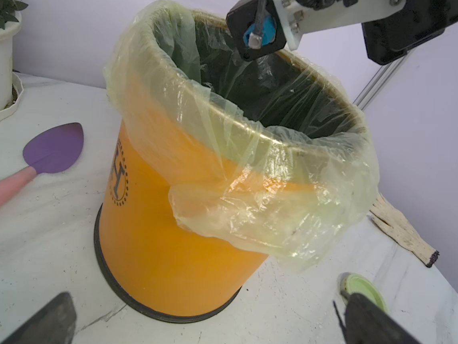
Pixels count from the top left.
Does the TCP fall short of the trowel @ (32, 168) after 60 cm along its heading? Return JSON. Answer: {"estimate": false}
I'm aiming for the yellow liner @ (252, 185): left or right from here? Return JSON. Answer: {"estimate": "right"}
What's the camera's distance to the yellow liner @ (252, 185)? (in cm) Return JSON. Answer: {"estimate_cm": 16.4}
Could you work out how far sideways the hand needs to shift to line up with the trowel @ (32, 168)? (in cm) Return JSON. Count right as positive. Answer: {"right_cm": -25.2}
